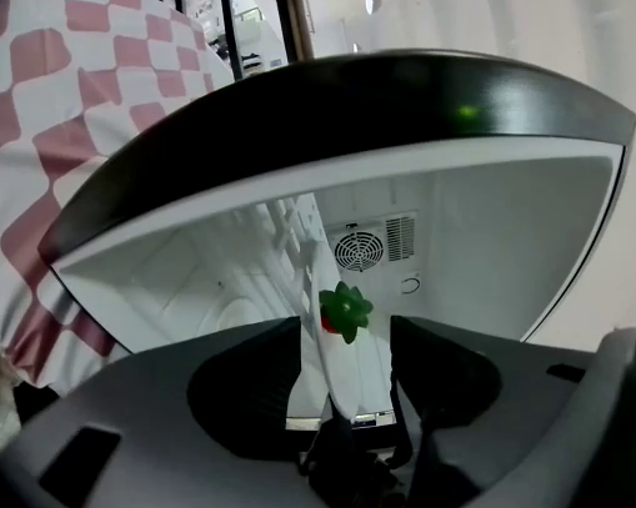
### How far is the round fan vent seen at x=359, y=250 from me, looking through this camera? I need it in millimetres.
around 294 millimeters

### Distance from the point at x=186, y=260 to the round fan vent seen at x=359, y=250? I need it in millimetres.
around 264 millimeters

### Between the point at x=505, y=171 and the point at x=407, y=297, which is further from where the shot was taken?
the point at x=407, y=297

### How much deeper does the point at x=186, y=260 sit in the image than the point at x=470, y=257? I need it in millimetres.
around 81 millimeters

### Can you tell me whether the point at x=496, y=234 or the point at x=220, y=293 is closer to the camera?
the point at x=496, y=234

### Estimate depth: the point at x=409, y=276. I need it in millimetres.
around 337 millimeters

